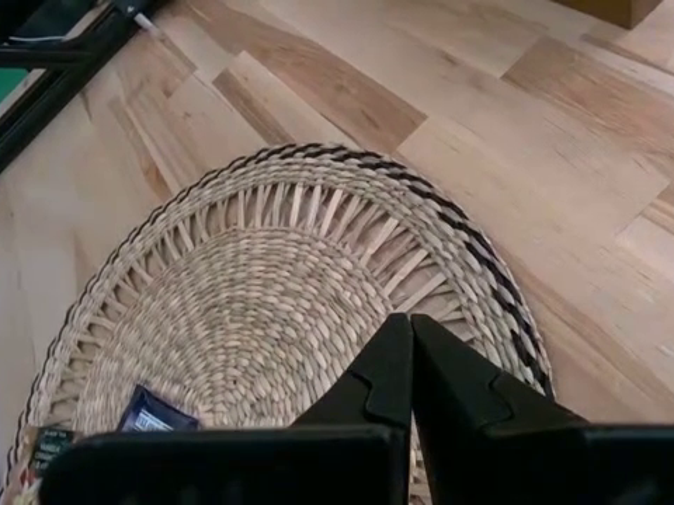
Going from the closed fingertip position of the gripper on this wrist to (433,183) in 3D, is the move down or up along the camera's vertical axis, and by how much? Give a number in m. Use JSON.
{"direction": "up", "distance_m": 0.060}

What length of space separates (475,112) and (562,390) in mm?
166

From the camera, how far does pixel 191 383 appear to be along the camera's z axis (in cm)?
28.8

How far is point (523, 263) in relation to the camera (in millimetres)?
218

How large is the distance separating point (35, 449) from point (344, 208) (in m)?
0.272

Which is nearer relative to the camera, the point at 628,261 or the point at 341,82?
the point at 628,261

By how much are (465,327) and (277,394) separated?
10.9cm

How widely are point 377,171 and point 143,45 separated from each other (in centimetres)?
42.2

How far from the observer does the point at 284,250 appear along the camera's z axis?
29.7cm

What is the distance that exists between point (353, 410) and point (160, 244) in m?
0.336

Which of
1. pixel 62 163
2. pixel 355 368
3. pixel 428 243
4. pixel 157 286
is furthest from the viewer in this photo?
pixel 62 163

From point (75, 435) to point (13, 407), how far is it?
103 mm

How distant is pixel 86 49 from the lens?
573mm

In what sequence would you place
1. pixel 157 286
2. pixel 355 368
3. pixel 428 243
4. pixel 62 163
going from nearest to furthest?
pixel 355 368 < pixel 428 243 < pixel 157 286 < pixel 62 163

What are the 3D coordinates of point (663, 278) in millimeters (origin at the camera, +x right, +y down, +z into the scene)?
(139, 11, 184)

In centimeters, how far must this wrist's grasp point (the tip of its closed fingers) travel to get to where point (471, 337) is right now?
11.4

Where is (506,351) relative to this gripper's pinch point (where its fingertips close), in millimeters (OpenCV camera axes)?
(57, 25, 91)

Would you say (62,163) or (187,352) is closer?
(187,352)

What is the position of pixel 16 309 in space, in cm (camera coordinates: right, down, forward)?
(-29.5, 5.3, 44.2)

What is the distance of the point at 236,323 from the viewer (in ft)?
0.953

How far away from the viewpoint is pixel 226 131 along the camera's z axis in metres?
0.394

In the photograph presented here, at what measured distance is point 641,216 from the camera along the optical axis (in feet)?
0.651

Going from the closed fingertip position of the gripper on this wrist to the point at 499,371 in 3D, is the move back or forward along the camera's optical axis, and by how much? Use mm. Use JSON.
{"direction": "back", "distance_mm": 35}

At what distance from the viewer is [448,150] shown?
26.9 centimetres

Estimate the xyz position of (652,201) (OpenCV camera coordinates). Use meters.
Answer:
(0.145, -0.024, 0.198)

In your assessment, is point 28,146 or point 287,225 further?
point 28,146

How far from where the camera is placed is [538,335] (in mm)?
195
